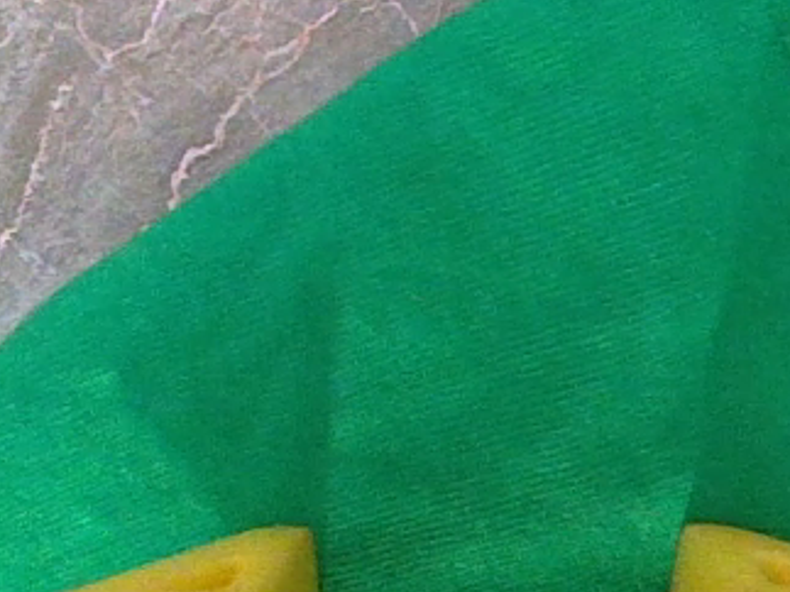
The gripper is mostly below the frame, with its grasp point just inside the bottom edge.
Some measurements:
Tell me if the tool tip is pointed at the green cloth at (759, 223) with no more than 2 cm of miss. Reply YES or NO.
NO.
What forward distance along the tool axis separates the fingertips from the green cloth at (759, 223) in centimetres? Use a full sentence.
In the pointing direction, the distance still to close between the jaws and the green cloth at (759, 223) is 1 cm.
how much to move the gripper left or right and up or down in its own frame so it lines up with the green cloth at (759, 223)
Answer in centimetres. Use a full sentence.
To line the gripper up with the green cloth at (759, 223) in its own frame, it should move 2 cm right and 3 cm up.
